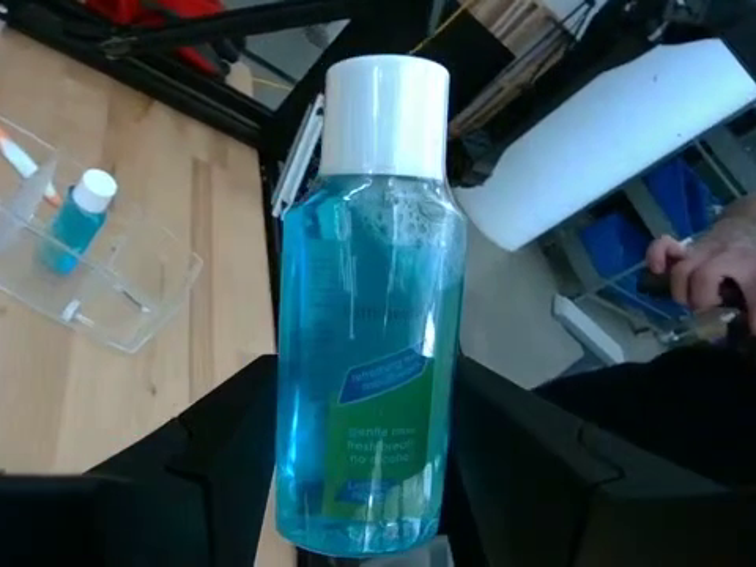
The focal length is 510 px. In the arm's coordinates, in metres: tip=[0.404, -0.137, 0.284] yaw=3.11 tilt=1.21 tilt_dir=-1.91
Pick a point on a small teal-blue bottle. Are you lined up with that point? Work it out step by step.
Small teal-blue bottle: at (374, 254)
Spot straight below the gripper: (360, 377)
Offset right in the picture ≈ -0.020 m (measured parallel to the ground, though from here the point appears right of the landing spot)
Offset up in the picture ≈ 0.004 m
Picture right, in the arm's axes = (cos(yaw), sin(yaw)) = (cos(3.11), sin(3.11)) = (-1.000, 0.032)
Picture up, in the arm's axes = (-sin(yaw), cos(yaw)) = (-0.032, -1.000)
Move = offset right * picture right + offset up * picture up = -0.020 * (-1.000, 0.032) + 0.004 * (-0.032, -1.000) = (0.020, -0.005) m
New position = tip + move = (0.404, -0.137) + (0.020, -0.005) = (0.424, -0.142) m
Length of the move = sqrt(0.020^2 + (-0.005)^2) = 0.021 m
Lined up (within 0.02 m)? 0.021 >= 0.02, so no
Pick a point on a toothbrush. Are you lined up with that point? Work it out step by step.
Toothbrush: at (19, 159)
Spot straight below the gripper: (360, 377)
Offset right in the picture ≈ -0.111 m
Offset up in the picture ≈ 0.307 m
Picture right, in the arm's axes = (cos(yaw), sin(yaw)) = (cos(3.11), sin(3.11)) = (-1.000, 0.032)
Picture up, in the arm's axes = (-sin(yaw), cos(yaw)) = (-0.032, -1.000)
Move = offset right * picture right + offset up * picture up = -0.111 * (-1.000, 0.032) + 0.307 * (-0.032, -1.000) = (0.101, -0.311) m
New position = tip + move = (0.404, -0.137) + (0.101, -0.311) = (0.505, -0.448) m
Length of the move = sqrt(0.101^2 + (-0.311)^2) = 0.327 m
Lined up (within 0.02 m)? 0.327 >= 0.02, so no
